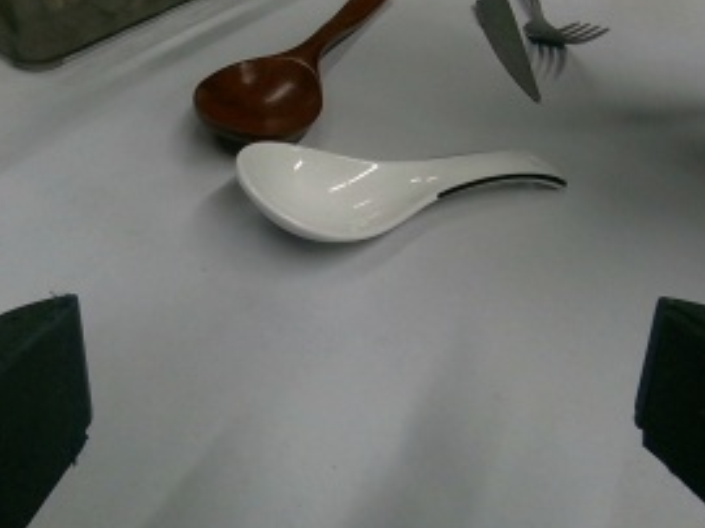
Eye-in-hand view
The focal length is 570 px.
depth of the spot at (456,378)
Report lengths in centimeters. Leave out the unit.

15.9

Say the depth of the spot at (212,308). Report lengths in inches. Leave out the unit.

6.1

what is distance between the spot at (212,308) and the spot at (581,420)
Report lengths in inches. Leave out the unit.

4.2

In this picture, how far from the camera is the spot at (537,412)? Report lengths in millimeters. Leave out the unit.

158

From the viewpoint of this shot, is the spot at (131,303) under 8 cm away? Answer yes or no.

No

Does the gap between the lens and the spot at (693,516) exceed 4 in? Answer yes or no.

Yes

